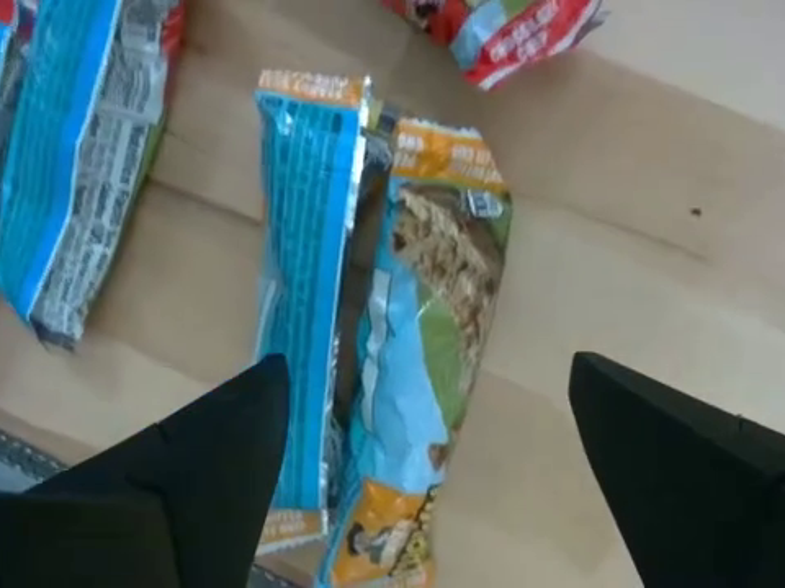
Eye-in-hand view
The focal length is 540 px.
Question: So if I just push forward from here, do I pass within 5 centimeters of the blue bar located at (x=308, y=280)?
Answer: yes

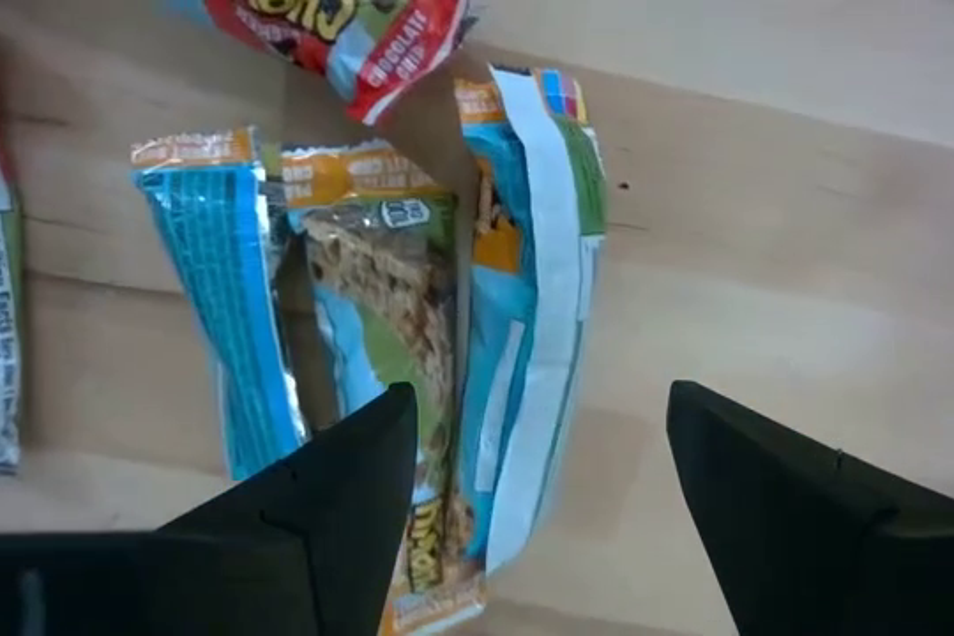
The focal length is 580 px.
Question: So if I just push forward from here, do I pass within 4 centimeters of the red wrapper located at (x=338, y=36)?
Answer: no

